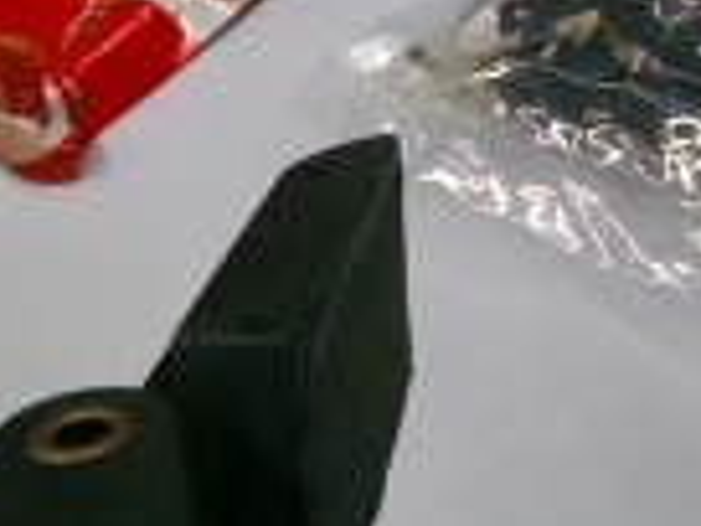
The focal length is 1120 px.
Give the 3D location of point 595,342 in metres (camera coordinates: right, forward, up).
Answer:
(0.058, 0.263, -0.019)

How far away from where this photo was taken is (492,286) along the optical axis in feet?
0.909

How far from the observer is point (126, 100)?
1.087 ft

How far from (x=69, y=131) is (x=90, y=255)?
0.036m

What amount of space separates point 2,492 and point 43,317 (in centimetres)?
24.0

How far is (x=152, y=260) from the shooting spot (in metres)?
0.302

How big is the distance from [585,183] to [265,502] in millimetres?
210

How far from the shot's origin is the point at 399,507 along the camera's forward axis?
0.252m

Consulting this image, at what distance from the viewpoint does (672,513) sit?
238mm

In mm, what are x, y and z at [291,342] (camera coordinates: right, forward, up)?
(-3, 70, -5)

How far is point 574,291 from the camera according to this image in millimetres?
271

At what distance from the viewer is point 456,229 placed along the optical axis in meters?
0.288

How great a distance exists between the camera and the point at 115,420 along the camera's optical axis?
7.0cm

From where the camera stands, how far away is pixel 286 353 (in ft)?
0.231

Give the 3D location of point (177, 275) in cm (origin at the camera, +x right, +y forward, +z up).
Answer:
(-4.1, 29.8, -0.2)

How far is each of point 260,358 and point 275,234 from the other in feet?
0.050
